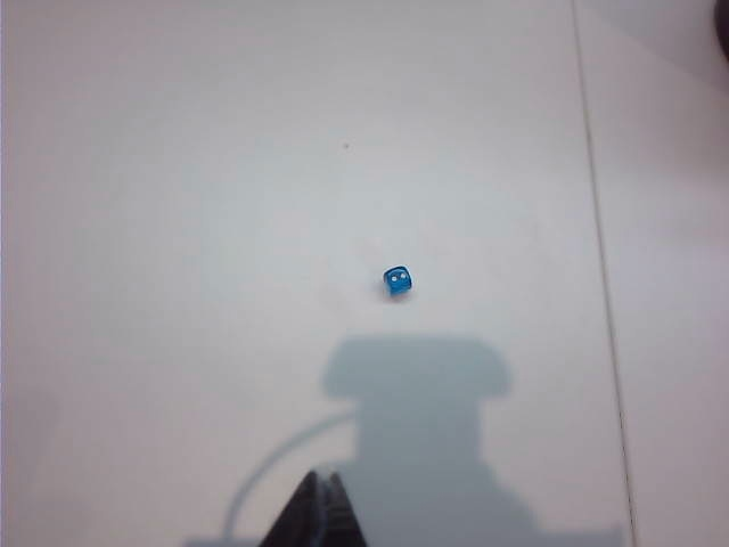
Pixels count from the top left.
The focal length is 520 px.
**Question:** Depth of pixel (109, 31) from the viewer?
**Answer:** About 31.8 cm from the camera.

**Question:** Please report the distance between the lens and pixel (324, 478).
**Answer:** The camera is 8.9 cm from pixel (324, 478).

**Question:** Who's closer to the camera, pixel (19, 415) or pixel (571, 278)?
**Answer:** The closer one is pixel (19, 415).

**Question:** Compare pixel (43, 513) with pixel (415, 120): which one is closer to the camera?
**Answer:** Pixel (43, 513) is nearer.

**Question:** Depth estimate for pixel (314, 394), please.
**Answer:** Pixel (314, 394) sits about 24.8 cm away.

